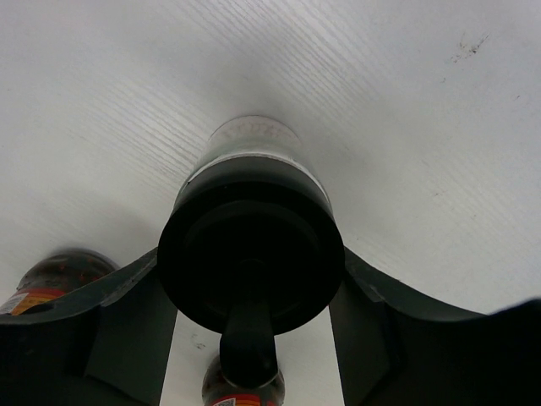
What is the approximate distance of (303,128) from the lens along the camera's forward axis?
0.197 metres

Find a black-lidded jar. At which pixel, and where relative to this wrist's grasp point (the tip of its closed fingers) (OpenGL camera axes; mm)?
(250,244), offset (0, 6, 49)

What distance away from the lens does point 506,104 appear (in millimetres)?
194

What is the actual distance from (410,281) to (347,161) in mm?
107

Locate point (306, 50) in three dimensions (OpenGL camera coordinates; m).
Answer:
(0.021, 0.086, -0.180)

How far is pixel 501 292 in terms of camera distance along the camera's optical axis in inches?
9.88

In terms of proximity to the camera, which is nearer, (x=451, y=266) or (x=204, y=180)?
(x=204, y=180)

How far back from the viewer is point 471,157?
20.7cm

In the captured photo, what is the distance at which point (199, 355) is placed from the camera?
0.268 metres

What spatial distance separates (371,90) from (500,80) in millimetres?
75

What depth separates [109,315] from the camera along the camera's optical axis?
3.12 inches

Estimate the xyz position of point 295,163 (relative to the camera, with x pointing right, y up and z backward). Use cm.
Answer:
(1.1, 1.7, -12.9)

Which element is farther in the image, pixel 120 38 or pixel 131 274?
pixel 120 38

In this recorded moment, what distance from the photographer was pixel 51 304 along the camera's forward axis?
0.080 metres

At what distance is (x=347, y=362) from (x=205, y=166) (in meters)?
0.082

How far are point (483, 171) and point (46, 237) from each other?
0.292m

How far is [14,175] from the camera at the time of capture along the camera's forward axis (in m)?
0.203

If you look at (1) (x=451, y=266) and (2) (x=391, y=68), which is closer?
(2) (x=391, y=68)
